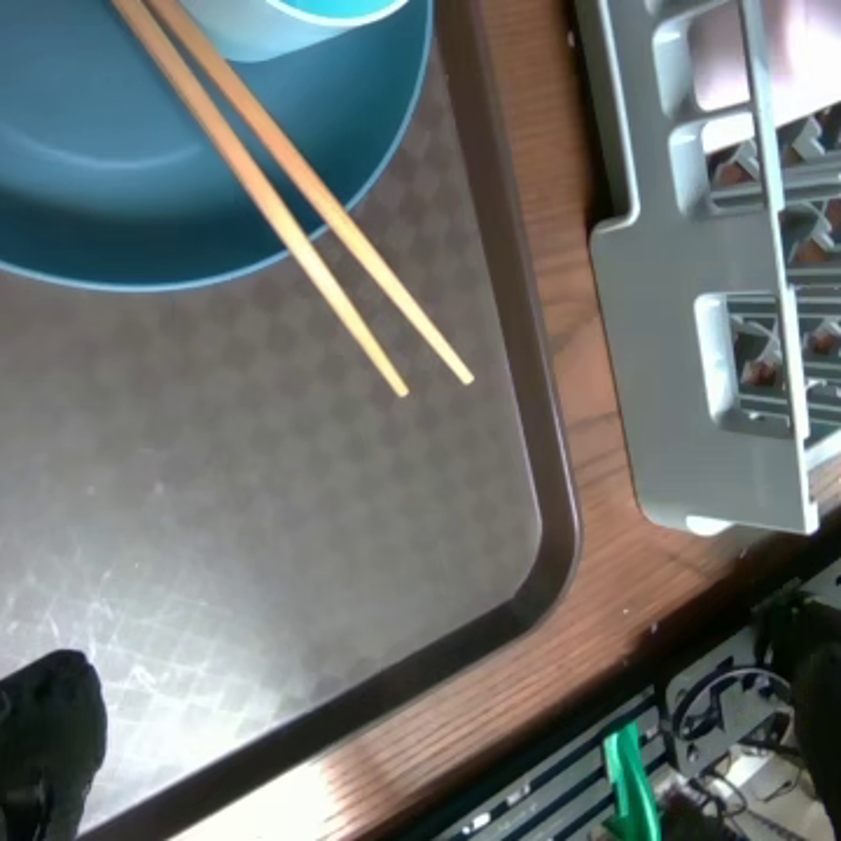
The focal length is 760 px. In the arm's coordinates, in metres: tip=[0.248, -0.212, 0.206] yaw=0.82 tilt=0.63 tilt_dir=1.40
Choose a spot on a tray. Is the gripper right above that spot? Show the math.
Tray: at (122, 477)
Spot straight below the gripper: (136, 446)
Gap right in the image ≈ -0.005 m
Gap up in the image ≈ -0.011 m
Image right, in the arm's axes = (cos(yaw), sin(yaw)) = (cos(0.82), sin(0.82)) = (0.682, 0.731)
Image up, in the arm's axes = (-sin(yaw), cos(yaw)) = (-0.731, 0.682)
Move = gap right * image right + gap up * image up = -0.005 * (0.682, 0.731) + (-0.011) * (-0.731, 0.682) = (0.005, -0.011) m
New position = tip + move = (0.248, -0.212) + (0.005, -0.011) = (0.253, -0.223) m
Length of the move = sqrt(0.005^2 + (-0.011)^2) = 0.012 m
Lined up (within 0.02 m)? 0.012 < 0.02, so yes
